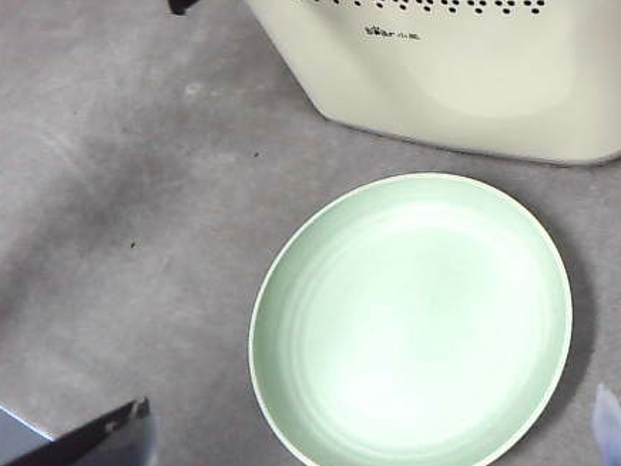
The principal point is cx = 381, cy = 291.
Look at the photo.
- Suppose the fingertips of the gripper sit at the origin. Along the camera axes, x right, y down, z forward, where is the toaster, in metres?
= [0.069, -0.143, 0.184]
